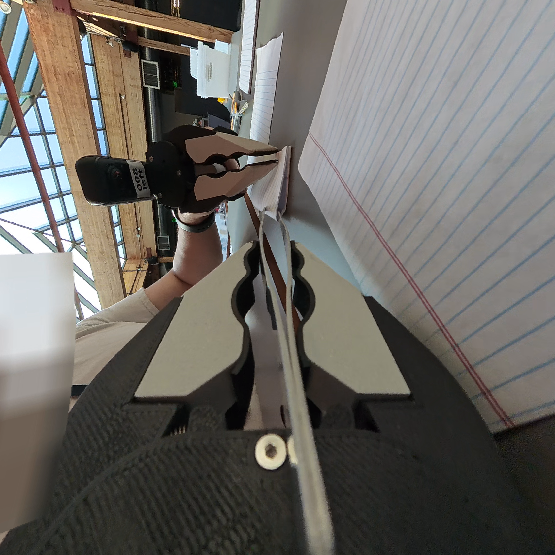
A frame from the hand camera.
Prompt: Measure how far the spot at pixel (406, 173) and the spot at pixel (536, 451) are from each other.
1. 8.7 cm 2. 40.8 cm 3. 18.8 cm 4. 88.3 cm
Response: 1

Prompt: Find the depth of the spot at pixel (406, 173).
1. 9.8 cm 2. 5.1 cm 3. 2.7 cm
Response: 1

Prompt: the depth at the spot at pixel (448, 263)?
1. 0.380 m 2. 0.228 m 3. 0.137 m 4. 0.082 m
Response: 4

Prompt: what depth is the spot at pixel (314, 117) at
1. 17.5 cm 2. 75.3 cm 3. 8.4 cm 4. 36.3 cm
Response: 1

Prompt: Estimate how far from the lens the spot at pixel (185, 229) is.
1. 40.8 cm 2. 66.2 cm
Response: 1

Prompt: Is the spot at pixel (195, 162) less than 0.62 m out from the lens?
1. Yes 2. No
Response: 1

